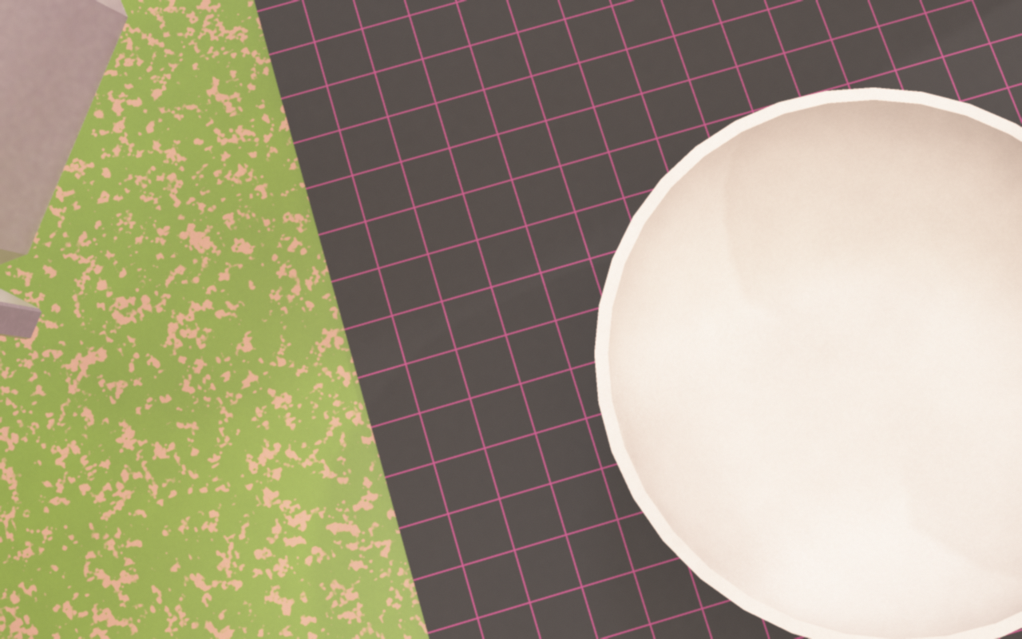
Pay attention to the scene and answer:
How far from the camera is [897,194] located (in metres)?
0.388

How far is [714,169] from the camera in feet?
1.226

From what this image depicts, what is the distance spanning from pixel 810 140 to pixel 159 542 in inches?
7.34

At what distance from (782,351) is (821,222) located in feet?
0.111

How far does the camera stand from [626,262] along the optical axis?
36.0 cm

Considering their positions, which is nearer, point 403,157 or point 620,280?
point 620,280

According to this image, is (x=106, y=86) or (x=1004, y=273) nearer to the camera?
(x=1004, y=273)

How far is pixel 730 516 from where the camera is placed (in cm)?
37.1

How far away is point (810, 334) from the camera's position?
38.8 centimetres

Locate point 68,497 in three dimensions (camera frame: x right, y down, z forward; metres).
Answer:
(-0.109, 0.044, 0.387)

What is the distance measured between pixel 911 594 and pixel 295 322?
6.44 inches

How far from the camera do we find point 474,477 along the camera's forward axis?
385 mm

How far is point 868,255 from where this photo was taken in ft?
1.289

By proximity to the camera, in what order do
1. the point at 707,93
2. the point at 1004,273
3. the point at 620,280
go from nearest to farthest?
the point at 620,280 → the point at 1004,273 → the point at 707,93

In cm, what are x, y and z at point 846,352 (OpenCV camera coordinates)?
(8.3, 0.8, 38.7)

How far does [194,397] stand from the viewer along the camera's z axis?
393 mm

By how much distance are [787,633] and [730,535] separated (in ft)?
0.096

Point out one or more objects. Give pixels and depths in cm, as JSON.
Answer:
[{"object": "bowl", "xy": [831, 365], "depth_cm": 38.6}]
